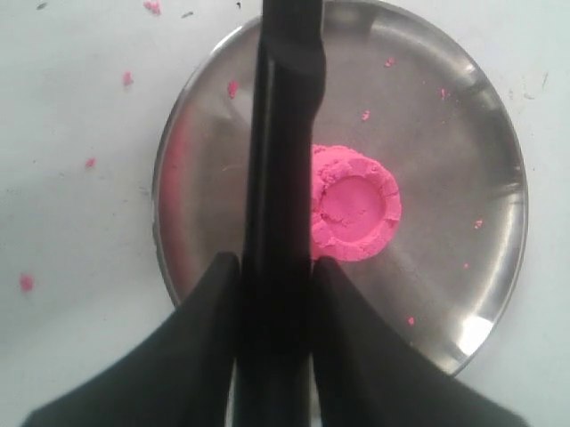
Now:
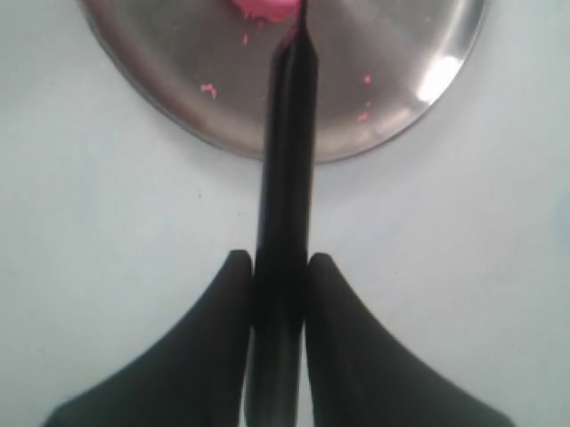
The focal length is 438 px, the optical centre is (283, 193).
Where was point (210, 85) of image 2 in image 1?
hidden
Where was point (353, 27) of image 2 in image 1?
[397, 270]
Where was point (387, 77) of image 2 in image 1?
[430, 321]
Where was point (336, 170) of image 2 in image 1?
hidden
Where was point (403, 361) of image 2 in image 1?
on the gripper
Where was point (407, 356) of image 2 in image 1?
on the gripper
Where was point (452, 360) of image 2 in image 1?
out of view
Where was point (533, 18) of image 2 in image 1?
[558, 267]
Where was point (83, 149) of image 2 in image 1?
hidden
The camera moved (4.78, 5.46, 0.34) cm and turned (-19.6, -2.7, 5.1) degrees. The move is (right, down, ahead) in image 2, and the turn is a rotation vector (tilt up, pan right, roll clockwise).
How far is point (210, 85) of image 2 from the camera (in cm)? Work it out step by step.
In image 1: hidden, so can't triangulate
Estimated depth ≈ 28.4 cm
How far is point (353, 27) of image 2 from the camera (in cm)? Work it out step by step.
In image 1: (397, 270)
Lens distortion: small
With the camera's turn undone = (397, 270) rotated by (19.6, 2.7, -5.1) degrees = (420, 107)
Parallax in y = 107 - 27 = 80 px
Pixels from centre = 107 - 193 = -86 px
Depth = (focal length * move down - pixels from centre * move ahead) / parallax = (438 * 5.46 - (-86) * 0.34) / 80 = (2391.48 - (-29.24)) / 80 = 2420.72 / 80 = 30.3 cm
